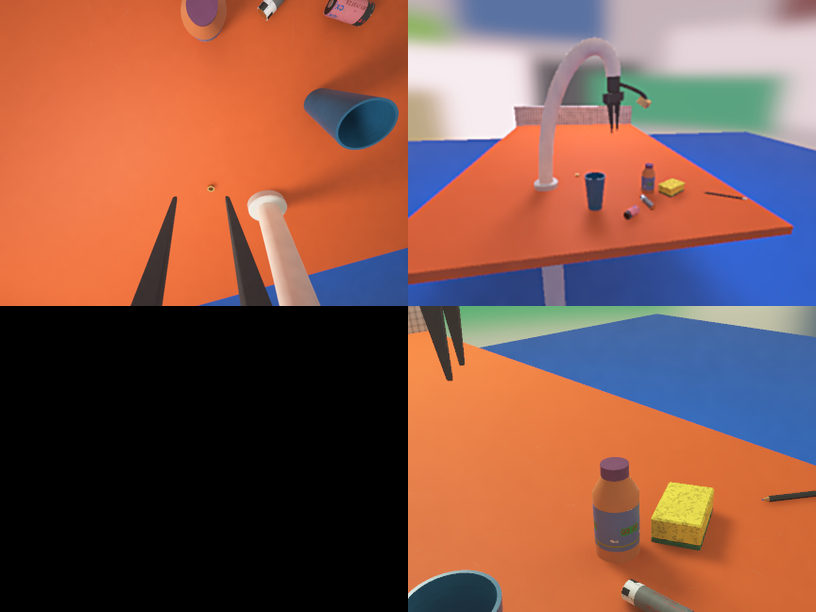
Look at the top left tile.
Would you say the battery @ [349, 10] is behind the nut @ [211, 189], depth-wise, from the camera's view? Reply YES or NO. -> NO.
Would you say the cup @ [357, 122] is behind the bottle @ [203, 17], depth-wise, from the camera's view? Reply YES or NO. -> YES.
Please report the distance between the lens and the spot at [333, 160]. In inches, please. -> 14.3 in.
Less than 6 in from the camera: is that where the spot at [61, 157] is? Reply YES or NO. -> NO.
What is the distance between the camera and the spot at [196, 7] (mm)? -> About 164 mm.
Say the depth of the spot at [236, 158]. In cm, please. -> Somewhere near 37.3 cm.
